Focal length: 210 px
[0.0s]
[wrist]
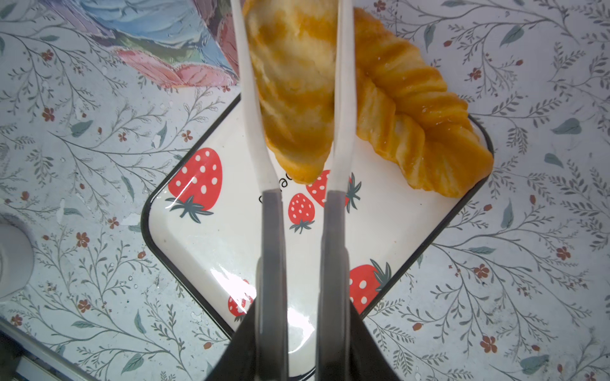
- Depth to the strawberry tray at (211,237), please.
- 26.1 cm
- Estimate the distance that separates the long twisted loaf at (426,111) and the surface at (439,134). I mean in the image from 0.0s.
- 2.5 cm
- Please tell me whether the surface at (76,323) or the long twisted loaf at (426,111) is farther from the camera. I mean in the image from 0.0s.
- the surface at (76,323)
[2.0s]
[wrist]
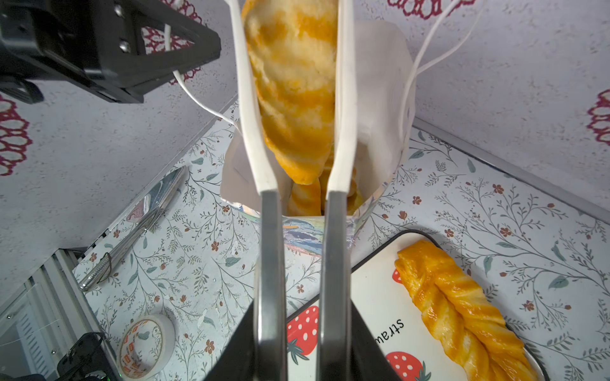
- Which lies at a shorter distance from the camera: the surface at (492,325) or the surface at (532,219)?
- the surface at (492,325)
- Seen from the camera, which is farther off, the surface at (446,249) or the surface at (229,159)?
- the surface at (446,249)
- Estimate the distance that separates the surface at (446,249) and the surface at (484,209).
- 10.5 cm
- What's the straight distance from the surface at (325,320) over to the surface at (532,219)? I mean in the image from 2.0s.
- 50.1 cm
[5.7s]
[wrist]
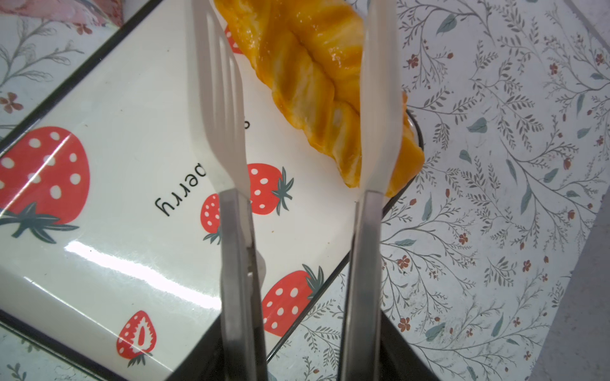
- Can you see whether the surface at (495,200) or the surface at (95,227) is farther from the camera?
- the surface at (495,200)
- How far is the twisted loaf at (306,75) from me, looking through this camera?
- 17.3 cm
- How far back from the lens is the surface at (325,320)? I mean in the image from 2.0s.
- 6.5 cm
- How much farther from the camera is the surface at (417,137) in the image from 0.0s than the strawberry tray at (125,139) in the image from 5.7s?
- 3.7 cm
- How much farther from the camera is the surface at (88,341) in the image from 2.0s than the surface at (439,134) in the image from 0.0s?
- 18.7 cm
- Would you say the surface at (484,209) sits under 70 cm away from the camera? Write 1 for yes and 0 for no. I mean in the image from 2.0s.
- 1
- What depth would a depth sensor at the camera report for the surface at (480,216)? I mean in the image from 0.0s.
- 24.7 cm
